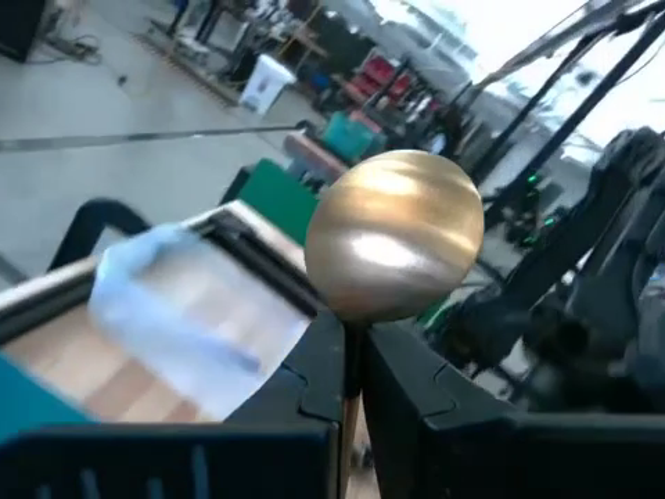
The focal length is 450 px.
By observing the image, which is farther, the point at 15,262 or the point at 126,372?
the point at 15,262

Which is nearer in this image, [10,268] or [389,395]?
[389,395]

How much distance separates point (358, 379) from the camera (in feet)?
0.30

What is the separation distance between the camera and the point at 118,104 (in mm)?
3077

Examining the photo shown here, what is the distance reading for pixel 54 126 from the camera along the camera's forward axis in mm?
2310

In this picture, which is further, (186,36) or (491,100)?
(186,36)

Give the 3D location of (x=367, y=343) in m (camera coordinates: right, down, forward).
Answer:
(0.007, 0.018, 0.087)

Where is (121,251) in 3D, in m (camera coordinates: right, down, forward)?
(-0.184, 0.002, 0.381)

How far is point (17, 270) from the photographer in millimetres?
1415

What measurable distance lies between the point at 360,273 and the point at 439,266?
1.6 centimetres

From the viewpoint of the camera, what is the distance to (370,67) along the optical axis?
4.95 meters

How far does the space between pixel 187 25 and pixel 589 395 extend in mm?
5862

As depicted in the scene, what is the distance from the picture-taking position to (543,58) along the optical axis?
411.4 centimetres

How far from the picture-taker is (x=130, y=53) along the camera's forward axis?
163.41 inches

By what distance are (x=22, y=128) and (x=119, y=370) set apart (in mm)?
2319

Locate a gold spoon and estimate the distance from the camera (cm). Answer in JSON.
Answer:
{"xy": [396, 237], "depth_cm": 9.2}

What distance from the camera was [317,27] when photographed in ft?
16.58

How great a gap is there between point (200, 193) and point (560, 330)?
103.20 inches
